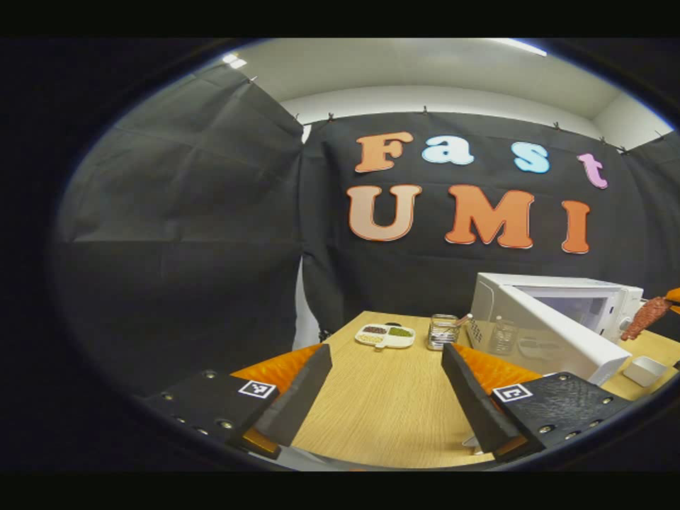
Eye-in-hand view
Q: Less than 0.2 metres between the lens and the wooden table at <383, 404>? (yes/no)
(Use "not visible" if it's out of view.)
A: no
Q: Now find how far pixel <529, 148> is from the divided snack plate at <386, 335>. I need it in m. Number only. (Use "not visible" if it's out of view.)
A: 1.102
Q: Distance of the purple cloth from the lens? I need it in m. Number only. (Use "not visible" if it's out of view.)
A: not visible
